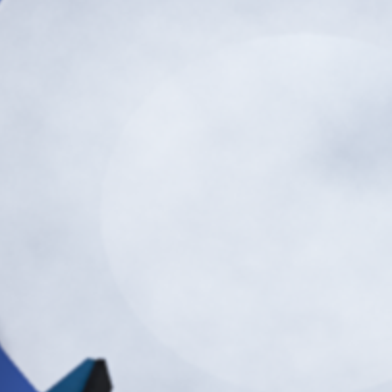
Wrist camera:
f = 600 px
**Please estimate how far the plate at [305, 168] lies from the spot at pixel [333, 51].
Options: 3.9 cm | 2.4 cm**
3.9 cm

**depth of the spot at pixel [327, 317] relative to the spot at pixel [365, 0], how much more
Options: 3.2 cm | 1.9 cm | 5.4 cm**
5.4 cm

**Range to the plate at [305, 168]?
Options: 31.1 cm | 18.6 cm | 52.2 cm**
18.6 cm

